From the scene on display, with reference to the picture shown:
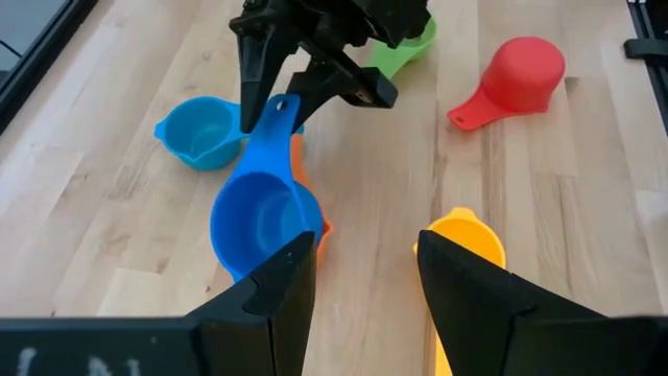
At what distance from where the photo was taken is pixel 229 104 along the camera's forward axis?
338mm

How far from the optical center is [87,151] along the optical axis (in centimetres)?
37.2

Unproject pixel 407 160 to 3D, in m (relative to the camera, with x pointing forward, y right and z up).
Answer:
(0.347, 0.073, 0.032)

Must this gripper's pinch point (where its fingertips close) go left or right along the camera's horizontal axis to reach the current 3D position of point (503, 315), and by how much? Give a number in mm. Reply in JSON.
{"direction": "right", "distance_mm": 20}

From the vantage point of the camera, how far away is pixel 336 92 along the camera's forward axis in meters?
0.261

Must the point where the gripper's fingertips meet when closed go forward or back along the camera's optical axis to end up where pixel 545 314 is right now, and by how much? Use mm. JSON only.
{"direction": "back", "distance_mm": 53}

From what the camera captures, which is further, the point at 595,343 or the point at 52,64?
the point at 52,64

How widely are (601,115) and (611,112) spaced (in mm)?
11

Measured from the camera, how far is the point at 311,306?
0.094 meters

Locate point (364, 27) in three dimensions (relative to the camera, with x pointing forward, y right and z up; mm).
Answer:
(246, 21, 119)

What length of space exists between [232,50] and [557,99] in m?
0.392

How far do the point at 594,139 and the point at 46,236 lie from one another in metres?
0.562

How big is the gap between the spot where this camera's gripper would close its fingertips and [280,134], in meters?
0.162

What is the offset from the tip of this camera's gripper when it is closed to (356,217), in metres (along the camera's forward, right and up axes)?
(0.213, 0.009, -0.006)

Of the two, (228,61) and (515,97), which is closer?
(515,97)

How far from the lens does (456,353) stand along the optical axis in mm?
80

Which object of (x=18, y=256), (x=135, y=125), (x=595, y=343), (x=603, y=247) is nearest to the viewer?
(x=595, y=343)

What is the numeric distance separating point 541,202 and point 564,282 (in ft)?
0.247

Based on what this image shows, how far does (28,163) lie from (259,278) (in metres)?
0.442

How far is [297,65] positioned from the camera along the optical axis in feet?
1.365

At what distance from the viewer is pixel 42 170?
36.5cm

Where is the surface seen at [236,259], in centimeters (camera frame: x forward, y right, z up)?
(25.3, -7.5, -5.1)

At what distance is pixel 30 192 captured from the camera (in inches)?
13.88

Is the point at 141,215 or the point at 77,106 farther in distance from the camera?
the point at 77,106

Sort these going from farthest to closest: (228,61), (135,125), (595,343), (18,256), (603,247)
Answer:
(228,61), (135,125), (18,256), (603,247), (595,343)

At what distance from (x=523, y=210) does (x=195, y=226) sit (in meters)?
0.313

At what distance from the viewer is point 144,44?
0.446m
